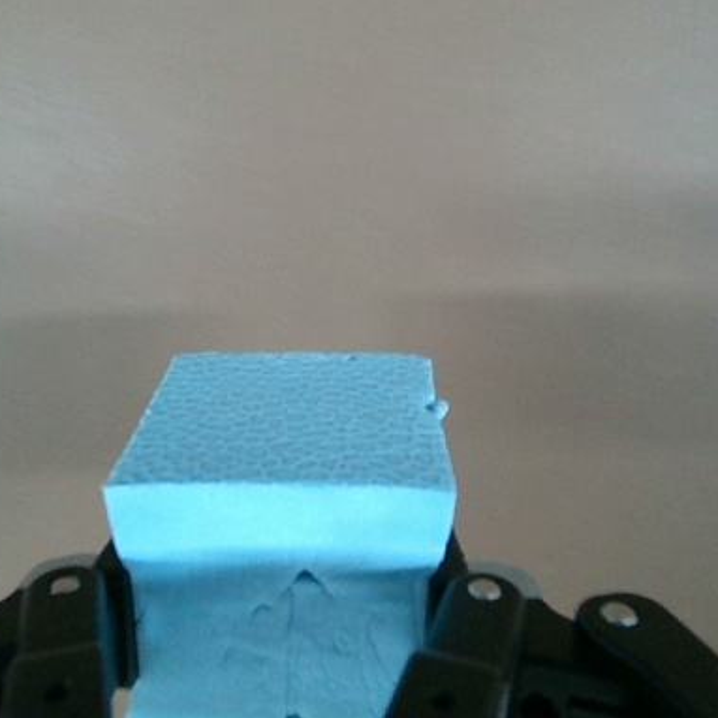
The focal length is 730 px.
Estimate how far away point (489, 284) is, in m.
0.35
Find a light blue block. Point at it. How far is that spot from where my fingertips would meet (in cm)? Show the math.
Where the fingertips would meet: at (292, 552), depth ≈ 16.4 cm
Light blue block: at (280, 495), depth ≈ 12.1 cm
Forward = object depth - fingertip depth = 12.1 - 16.4 = -4.3 cm
Right of the fingertips ≈ 0.1 cm
Down from the fingertips ≈ -2.6 cm
Straight-line distance = √(forward² + right² + down²) = √((-4.3)² + 0.1² + (-2.6)²) = 5.0 cm
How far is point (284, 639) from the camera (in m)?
0.13
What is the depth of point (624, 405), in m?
0.35
